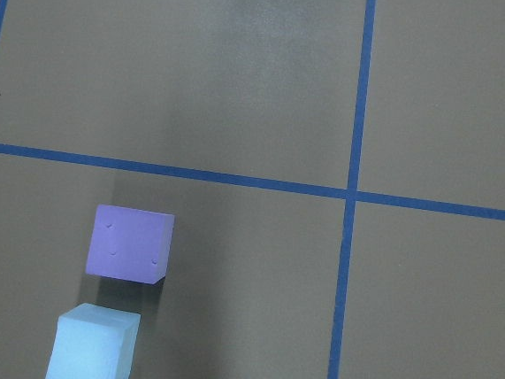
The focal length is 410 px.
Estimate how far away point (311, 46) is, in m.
0.43
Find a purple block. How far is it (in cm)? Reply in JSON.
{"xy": [130, 244], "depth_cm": 35.3}
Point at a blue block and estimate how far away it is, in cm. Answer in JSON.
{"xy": [94, 353], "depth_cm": 33.9}
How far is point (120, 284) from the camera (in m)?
0.41
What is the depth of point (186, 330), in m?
0.40
